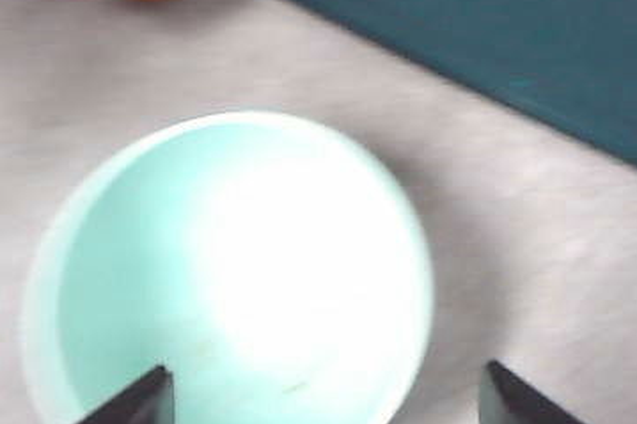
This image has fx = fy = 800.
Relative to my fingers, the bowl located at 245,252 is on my left.
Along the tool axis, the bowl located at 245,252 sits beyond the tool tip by 16.8cm.
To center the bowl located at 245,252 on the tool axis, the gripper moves 3.0cm to the left and 5.6cm down.
